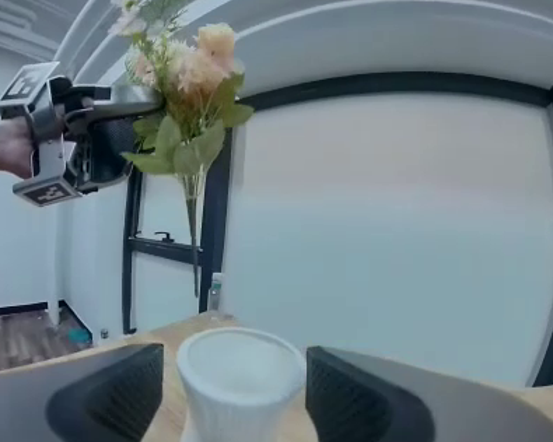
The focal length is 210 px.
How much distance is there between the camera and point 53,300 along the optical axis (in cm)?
122.0

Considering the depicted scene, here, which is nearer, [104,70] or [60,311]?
[104,70]

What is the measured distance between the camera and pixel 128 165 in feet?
0.72

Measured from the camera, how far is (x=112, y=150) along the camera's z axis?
0.21 metres

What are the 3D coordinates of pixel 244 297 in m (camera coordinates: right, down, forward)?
(-0.166, 0.411, 1.080)

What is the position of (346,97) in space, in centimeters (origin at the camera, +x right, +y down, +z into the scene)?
(35.0, -59.5, 96.5)

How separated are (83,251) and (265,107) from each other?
1804 mm

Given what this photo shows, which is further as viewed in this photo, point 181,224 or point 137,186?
point 137,186

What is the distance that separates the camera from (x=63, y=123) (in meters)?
0.15

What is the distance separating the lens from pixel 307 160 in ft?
3.33

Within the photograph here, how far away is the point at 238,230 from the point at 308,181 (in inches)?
17.45

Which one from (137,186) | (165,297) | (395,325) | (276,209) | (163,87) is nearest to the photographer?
(163,87)

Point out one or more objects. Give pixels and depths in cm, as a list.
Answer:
- bouquet (185, 76): 17.5 cm

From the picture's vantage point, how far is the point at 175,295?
123.4 cm

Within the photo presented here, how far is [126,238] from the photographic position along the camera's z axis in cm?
142.6

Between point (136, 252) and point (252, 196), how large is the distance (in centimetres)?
111.6

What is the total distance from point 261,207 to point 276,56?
0.71 meters

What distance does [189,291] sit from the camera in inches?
46.43
